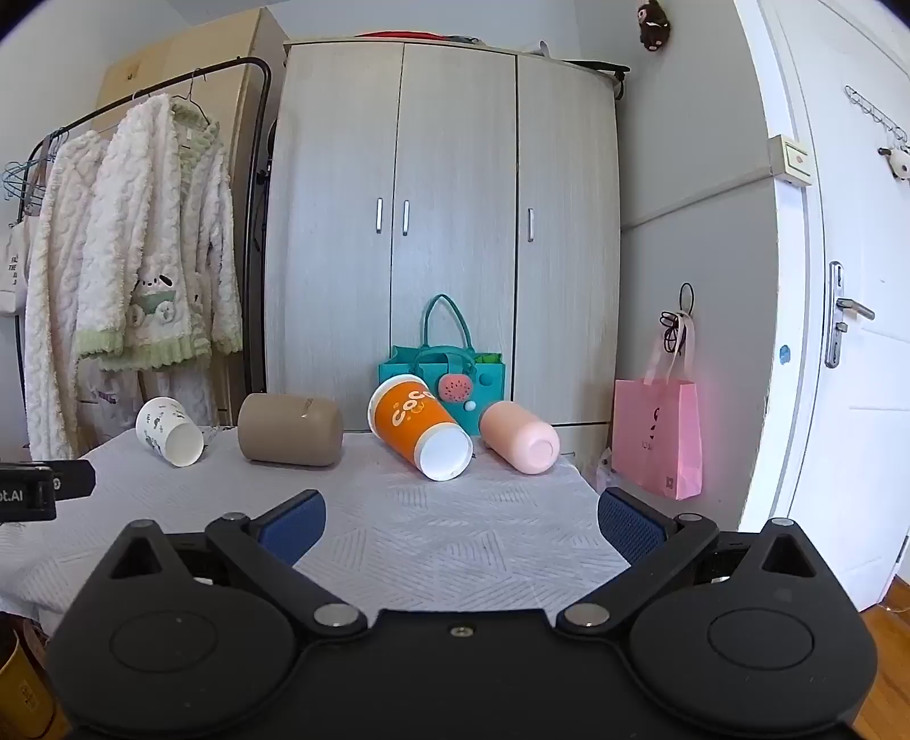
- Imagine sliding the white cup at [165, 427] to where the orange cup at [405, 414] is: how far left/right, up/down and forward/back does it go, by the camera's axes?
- 10.4 inches to the right, 0.6 inches up, 2.7 inches forward
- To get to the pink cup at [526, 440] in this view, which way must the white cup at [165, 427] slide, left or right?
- Right
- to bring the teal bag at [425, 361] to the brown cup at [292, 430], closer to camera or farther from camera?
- Closer
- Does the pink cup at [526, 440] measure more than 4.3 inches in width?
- No
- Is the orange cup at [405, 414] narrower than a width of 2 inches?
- No
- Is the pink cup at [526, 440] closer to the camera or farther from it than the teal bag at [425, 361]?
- Closer
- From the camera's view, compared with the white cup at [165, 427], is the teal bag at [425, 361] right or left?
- Right
